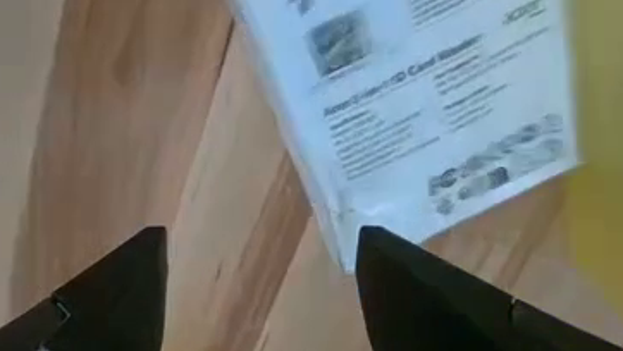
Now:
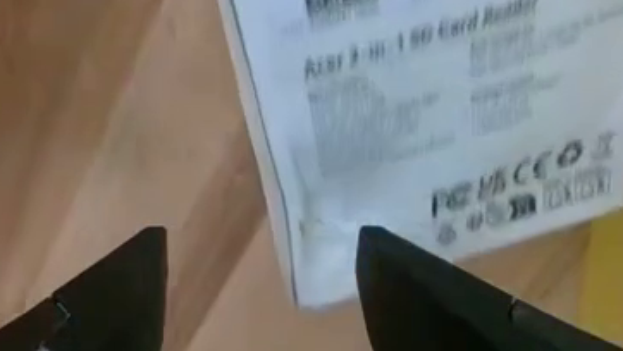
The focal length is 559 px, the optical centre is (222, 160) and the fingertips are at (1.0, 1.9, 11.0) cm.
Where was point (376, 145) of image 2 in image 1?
[382, 152]
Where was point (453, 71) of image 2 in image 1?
[427, 94]
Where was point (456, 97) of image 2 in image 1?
[433, 110]
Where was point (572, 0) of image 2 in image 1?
[503, 33]
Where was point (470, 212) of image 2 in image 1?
[459, 187]
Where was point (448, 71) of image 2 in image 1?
[423, 95]
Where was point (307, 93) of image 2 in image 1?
[328, 126]
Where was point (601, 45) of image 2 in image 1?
[531, 56]
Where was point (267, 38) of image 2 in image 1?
[296, 97]
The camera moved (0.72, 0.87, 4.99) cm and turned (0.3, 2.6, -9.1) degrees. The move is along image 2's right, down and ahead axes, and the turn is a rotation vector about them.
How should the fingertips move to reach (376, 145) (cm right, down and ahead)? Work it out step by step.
In image 1: (382, 152)
Lens distortion: small
Without the rotation = (382, 152) rotated by (-0.3, -2.6, 9.1) degrees = (354, 178)
Parallax in y = 178 − 145 = 33 px
Pixels from centre = 178 − 160 = 18 px
Depth = (focal length × move down − pixels from centre × move ahead) / parallax = (559 × 0.87 − 18 × 4.99) / 33 = (486.33 − 89.82) / 33 = 396.51 / 33 = 12.0 cm
Right of the camera = (x − centre x) × depth / focal length = (376 − 222) × 12.0 / 559 = 3.3 cm
Down from the camera = (y − centre y) × depth / focal length = (145 − 160) × 12.0 / 559 = -0.3 cm
Offset = (right, down, depth) − fingertips = (3.3, -0.3, 12.0) − (1.0, 1.9, 11.0) = (2.3, -2.2, 1.0) cm
If I closed now, would that point be between the fingertips? no
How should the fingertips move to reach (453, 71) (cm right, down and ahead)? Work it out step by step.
In image 1: (427, 94)
Lens distortion: small
Without the rotation = (427, 94) rotated by (-0.3, -2.6, 9.1) degrees = (406, 129)
Parallax in y = 129 − 71 = 58 px
Pixels from centre = 129 − 160 = -31 px
Depth = (focal length × move down − pixels from centre × move ahead) / parallax = (559 × 0.87 − (-31) × 4.99) / 58 = (486.33 − (-154.69)) / 58 = 641.02 / 58 = 11.1 cm
Right of the camera = (x − centre x) × depth / focal length = (453 − 222) × 11.1 / 559 = 4.6 cm
Down from the camera = (y − centre y) × depth / focal length = (71 − 160) × 11.1 / 559 = -1.8 cm
Offset = (right, down, depth) − fingertips = (4.6, -1.8, 11.1) − (1.0, 1.9, 11.0) = (3.6, -3.7, 0.1) cm
If I closed now, would that point be between the fingertips? no
